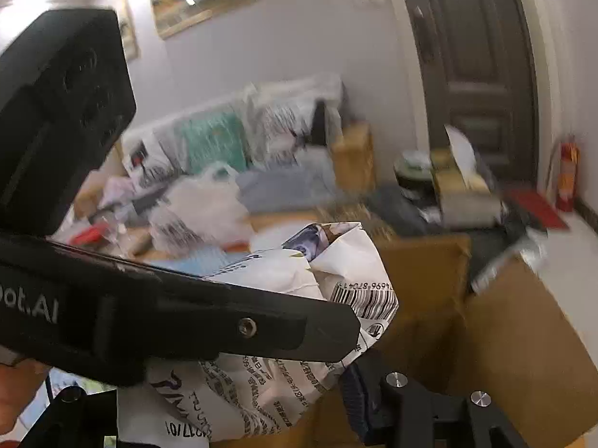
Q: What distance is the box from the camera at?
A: Around 0.166 metres.
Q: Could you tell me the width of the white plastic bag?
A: That'd be about 0.155 metres.
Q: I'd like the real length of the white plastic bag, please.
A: My estimate is 0.222 metres.
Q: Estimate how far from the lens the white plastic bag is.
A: Maybe 0.590 metres.
